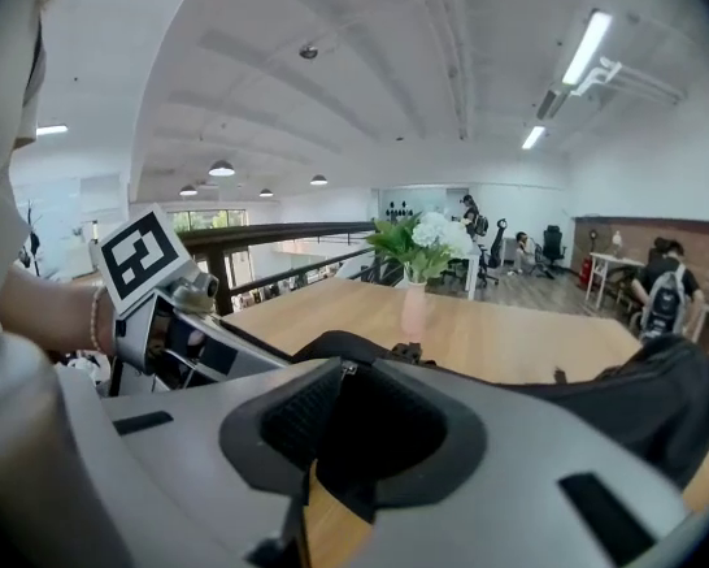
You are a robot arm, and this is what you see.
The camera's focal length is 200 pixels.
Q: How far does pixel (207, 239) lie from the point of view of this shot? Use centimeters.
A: 53.9cm.
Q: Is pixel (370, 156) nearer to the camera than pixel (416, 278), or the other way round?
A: Pixel (416, 278).
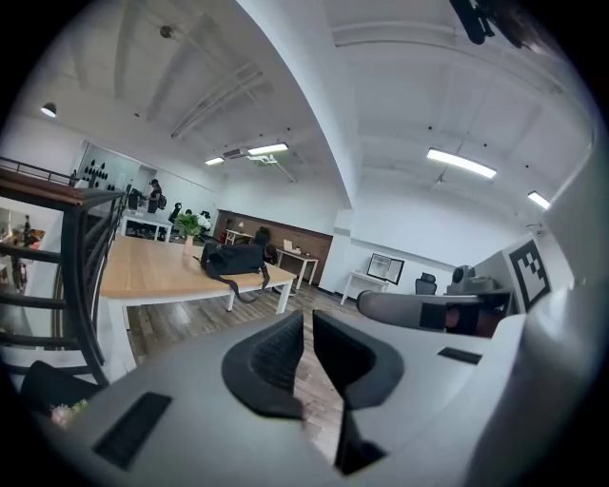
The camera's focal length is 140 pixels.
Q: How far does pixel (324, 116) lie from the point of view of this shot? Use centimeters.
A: 111.6cm.
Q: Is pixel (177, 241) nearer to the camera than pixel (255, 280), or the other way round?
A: Pixel (255, 280).
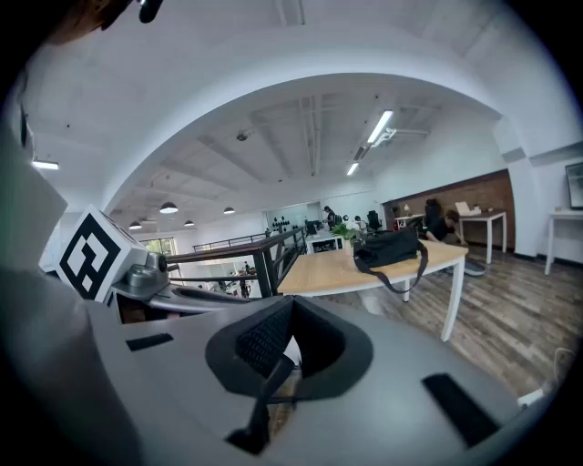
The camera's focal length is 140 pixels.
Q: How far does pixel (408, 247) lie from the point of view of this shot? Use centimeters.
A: 67.7cm.
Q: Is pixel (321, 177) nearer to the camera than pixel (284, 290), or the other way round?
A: Pixel (284, 290).
